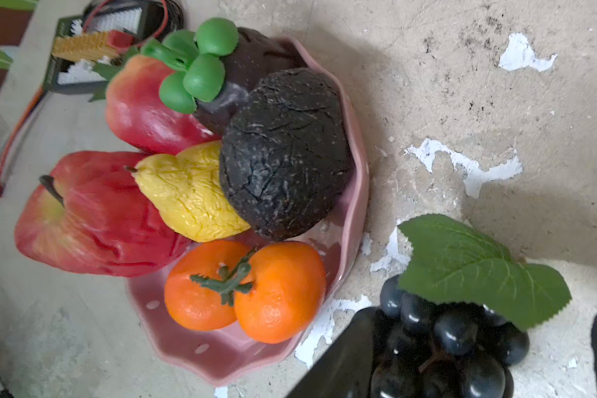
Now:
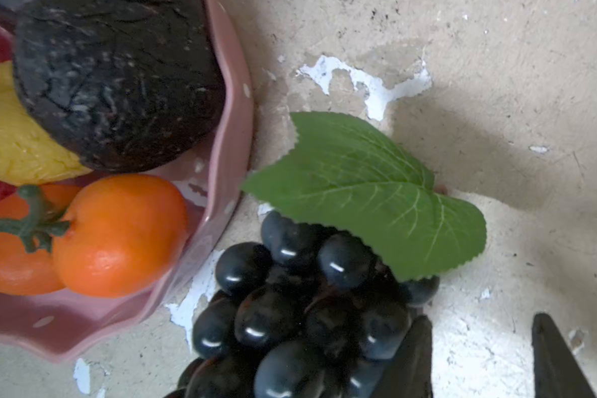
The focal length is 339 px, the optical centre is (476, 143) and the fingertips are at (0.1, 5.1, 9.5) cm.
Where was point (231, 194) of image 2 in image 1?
[352, 254]
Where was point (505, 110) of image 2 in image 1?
[590, 197]
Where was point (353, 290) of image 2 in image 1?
[463, 356]
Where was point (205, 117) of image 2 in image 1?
[338, 193]
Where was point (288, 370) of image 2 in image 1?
out of view
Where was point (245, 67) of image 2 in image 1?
[364, 146]
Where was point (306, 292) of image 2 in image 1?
[419, 353]
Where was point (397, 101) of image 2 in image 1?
[491, 182]
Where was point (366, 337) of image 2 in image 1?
[470, 390]
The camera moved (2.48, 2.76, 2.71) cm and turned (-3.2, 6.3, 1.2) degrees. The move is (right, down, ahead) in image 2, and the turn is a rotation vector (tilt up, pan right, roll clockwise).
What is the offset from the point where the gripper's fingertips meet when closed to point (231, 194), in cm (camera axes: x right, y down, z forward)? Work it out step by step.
Match in image 1: (352, 254)
Lens distortion: small
Without the rotation = (352, 254) rotated by (3.2, -6.3, -1.2) degrees = (313, 241)
Disparity in x = 313 − 231 = 82 px
Pixels from centre = 313 − 476 = -163 px
Depth = (focal length × move right − pixels from centre × move ahead) ÷ disparity = (339 × 2.48 − (-163) × 2.71) ÷ 82 = (840.72 − (-441.73)) ÷ 82 = 1282.45 ÷ 82 = 15.6 cm
Right of the camera = (x − centre x) × depth ÷ focal length = (231 − 476) × 15.6 ÷ 339 = -11.3 cm
Down from the camera = (y − centre y) × depth ÷ focal length = (194 − 143) × 15.6 ÷ 339 = 2.3 cm
Offset = (right, down, depth) − fingertips = (-11.3, 2.3, 15.6) − (0.1, 5.1, 9.5) = (-11.4, -2.8, 6.1) cm
Is that point where the fingertips would close? no
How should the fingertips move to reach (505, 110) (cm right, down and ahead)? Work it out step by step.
Match in image 1: (590, 197)
Lens distortion: small, but non-square pixels can throw off triangulation
Depth by eye ≈ 14.5 cm
Right of the camera = (x − centre x) × depth ÷ focal length = (505 − 476) × 14.5 ÷ 339 = 1.2 cm
Down from the camera = (y − centre y) × depth ÷ focal length = (110 − 143) × 14.5 ÷ 339 = -1.4 cm
Offset = (right, down, depth) − fingertips = (1.2, -1.4, 14.5) − (0.1, 5.1, 9.5) = (1.1, -6.5, 5.0) cm
Is that point where the fingertips would close? no
